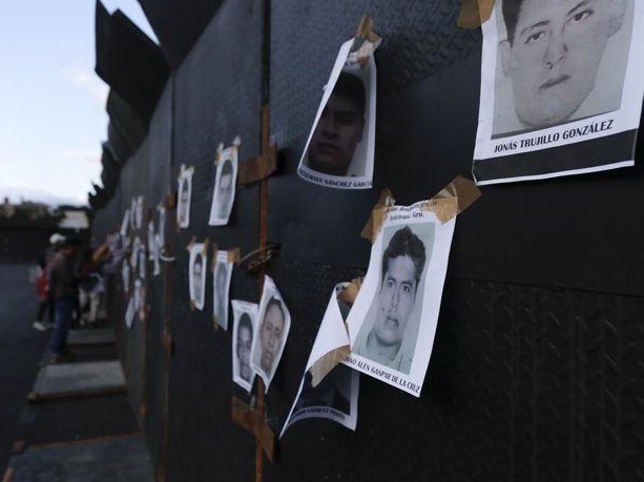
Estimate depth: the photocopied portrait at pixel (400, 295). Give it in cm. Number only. 89.1
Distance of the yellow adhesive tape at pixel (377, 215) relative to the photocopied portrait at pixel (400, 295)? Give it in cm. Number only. 13.5
